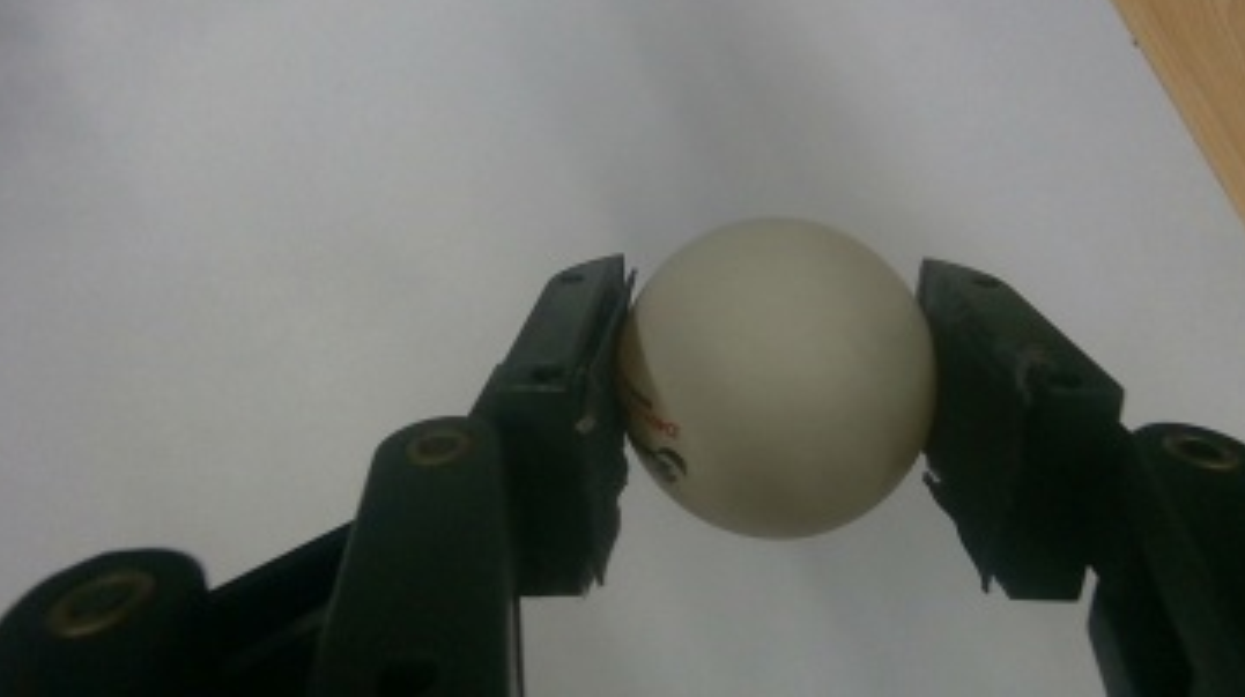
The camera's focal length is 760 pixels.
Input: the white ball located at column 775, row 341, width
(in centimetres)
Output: 3.7
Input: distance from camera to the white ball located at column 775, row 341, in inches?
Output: 3.3
